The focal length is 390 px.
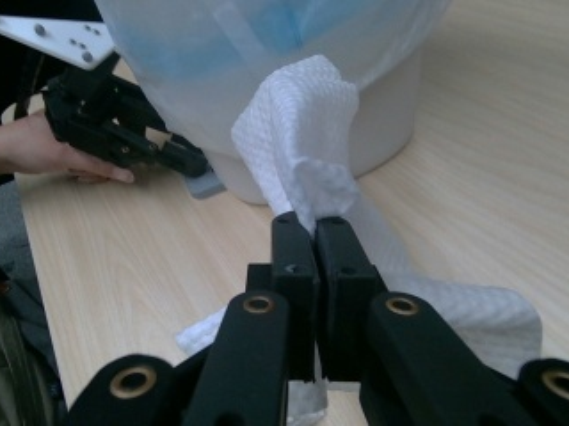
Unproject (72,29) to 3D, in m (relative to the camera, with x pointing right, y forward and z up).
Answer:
(-0.153, 0.270, 0.133)

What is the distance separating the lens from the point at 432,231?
0.907ft

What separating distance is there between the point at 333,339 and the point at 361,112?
0.711 feet

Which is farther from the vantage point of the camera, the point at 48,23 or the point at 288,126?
the point at 48,23

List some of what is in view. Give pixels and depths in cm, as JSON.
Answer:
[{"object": "white paper towel", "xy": [301, 141], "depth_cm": 12.0}]

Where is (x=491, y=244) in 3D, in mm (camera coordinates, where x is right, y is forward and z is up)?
(137, 261, -21)

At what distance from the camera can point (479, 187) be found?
29.1cm

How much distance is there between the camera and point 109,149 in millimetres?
312

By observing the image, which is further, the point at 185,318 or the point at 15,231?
the point at 15,231

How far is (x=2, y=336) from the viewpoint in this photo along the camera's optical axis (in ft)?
1.238

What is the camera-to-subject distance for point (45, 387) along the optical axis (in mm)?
364

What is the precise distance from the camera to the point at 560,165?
0.287 meters

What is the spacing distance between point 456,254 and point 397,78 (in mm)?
124

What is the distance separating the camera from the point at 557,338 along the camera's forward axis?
0.719ft

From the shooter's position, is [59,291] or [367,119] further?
[59,291]

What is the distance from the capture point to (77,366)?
26.9 centimetres

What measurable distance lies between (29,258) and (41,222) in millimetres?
1113

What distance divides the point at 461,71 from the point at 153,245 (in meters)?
0.327
